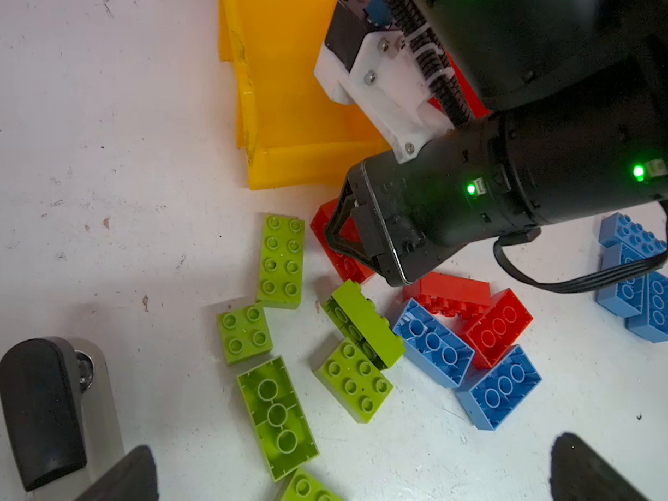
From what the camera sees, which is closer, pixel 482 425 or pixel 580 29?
pixel 580 29

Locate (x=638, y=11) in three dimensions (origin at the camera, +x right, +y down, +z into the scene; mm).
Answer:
(86, -63, 104)

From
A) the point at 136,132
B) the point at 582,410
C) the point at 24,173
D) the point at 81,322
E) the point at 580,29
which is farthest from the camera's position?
the point at 582,410

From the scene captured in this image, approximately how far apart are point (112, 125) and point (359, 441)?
0.298 metres

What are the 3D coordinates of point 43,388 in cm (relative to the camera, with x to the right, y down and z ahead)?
(-13.9, 6.2, 17.4)

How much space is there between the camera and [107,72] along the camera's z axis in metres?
0.312

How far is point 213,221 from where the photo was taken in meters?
0.290

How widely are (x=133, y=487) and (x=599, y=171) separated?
0.167 m

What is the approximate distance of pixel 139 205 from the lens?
0.279m

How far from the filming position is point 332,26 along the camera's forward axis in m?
0.212

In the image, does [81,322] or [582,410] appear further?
[582,410]

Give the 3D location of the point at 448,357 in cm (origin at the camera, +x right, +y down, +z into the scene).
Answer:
(9.0, 7.8, 28.6)

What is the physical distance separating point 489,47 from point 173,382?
0.809 ft

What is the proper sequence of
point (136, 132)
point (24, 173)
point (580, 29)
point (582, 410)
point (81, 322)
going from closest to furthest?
point (580, 29) → point (81, 322) → point (24, 173) → point (136, 132) → point (582, 410)

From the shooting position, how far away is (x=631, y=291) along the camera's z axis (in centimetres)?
35.6

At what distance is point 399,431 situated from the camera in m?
0.272

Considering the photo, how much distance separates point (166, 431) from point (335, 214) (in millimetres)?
172

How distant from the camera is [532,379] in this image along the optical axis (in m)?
0.296

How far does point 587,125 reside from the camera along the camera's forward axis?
130mm

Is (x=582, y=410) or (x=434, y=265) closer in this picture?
(x=434, y=265)

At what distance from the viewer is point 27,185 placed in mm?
262

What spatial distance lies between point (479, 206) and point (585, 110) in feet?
0.172

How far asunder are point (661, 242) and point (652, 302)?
0.248ft
